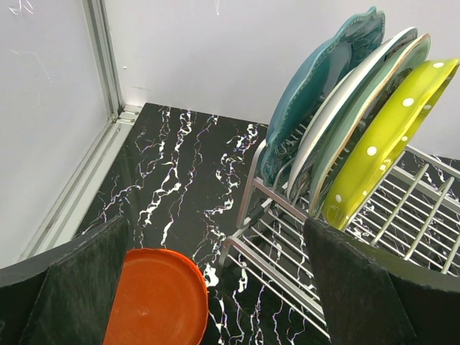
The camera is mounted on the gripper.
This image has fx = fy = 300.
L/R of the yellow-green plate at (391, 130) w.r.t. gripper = Right.
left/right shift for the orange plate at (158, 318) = Left by 8.7 cm.
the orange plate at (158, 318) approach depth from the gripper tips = 4.9 cm.
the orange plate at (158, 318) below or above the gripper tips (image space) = Below.
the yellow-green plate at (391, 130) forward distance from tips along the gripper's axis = 9.4 cm.
